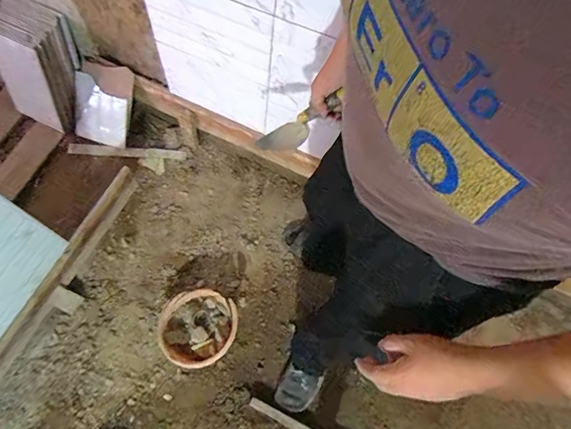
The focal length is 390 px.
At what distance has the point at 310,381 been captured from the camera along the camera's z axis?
1.32m

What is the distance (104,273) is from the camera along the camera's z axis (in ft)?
4.56

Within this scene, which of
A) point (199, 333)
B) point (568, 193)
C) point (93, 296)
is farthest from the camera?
point (93, 296)

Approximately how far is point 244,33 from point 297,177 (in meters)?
0.72

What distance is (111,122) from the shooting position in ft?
5.14

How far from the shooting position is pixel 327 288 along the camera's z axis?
1.41m

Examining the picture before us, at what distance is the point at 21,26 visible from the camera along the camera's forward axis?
3.878 feet

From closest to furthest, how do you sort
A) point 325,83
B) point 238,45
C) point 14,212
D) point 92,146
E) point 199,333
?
point 325,83, point 14,212, point 238,45, point 199,333, point 92,146

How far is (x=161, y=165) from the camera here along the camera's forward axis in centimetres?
159.8

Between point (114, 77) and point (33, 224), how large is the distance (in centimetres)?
79.3

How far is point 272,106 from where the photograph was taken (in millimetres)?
1178

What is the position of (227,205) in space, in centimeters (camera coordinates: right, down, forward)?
(-24.6, -3.8, 156.0)

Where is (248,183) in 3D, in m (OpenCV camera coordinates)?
(-0.164, -0.130, 1.601)

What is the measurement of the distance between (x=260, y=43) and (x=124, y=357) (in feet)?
3.73

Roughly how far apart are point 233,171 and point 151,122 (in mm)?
432

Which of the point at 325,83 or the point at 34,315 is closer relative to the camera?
the point at 325,83

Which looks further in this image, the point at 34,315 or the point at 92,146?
the point at 92,146

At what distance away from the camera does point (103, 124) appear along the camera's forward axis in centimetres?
155.2

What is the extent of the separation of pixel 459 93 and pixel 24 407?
5.184ft

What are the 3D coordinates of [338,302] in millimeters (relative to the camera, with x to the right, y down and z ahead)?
(176, 313, 1424)

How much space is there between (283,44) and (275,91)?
168 mm

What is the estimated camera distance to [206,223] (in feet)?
5.01
